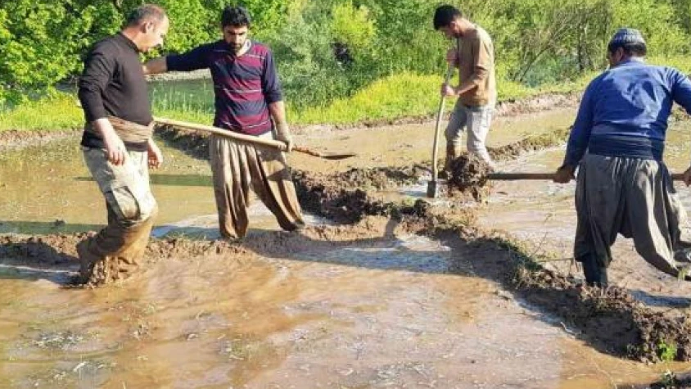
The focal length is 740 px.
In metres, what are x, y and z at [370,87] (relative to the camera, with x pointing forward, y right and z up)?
(17.77, 0.60, 2.58)

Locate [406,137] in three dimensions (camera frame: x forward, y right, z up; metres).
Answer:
(12.06, 0.99, 0.92)

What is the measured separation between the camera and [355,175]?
8673mm

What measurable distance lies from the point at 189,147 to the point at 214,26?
20276mm

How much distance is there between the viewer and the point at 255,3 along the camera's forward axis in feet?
106

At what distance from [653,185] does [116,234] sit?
3.66m

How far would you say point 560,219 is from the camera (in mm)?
7190

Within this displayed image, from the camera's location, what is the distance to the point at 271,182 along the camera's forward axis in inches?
247

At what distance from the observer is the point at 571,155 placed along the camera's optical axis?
5.22 meters

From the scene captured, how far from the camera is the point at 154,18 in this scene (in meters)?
5.07

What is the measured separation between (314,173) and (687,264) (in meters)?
4.84

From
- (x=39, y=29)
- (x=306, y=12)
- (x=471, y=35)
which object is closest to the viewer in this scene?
(x=471, y=35)

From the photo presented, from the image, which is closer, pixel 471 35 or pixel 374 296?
pixel 374 296

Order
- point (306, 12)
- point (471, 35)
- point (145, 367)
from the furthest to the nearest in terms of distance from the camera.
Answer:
point (306, 12)
point (471, 35)
point (145, 367)

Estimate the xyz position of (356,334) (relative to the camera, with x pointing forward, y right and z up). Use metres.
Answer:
(4.54, 0.07, -0.86)

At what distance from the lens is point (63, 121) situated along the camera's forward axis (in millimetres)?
13241

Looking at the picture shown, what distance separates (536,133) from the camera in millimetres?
12639

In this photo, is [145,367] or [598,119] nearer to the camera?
[145,367]

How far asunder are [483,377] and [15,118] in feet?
39.9

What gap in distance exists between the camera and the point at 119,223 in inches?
204

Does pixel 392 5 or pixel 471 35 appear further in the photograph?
pixel 392 5

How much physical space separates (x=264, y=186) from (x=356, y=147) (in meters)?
5.14

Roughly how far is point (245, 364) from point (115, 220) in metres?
1.73
